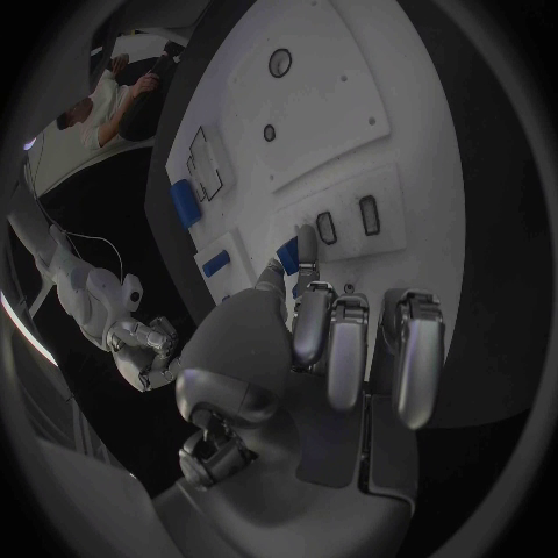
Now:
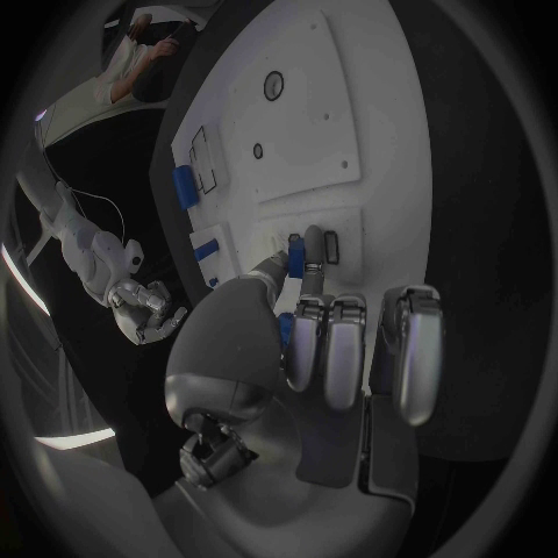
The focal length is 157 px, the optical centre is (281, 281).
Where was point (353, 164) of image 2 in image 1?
[381, 118]
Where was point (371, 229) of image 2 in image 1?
[407, 186]
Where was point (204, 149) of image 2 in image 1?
[204, 151]
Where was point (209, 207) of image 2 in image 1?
[214, 218]
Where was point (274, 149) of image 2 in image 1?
[289, 124]
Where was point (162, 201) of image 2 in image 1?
[161, 231]
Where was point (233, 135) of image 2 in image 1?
[235, 129]
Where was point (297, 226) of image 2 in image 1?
[324, 203]
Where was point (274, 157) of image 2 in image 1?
[289, 134]
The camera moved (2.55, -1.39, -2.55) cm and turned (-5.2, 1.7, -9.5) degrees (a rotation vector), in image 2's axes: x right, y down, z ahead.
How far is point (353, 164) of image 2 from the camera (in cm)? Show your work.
In image 1: (381, 118)
Lens distortion: too large to triangulate
Depth ≈ 8.7 cm
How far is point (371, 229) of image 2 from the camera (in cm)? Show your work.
In image 1: (407, 186)
Lens distortion: too large to triangulate
Depth ≈ 10.4 cm
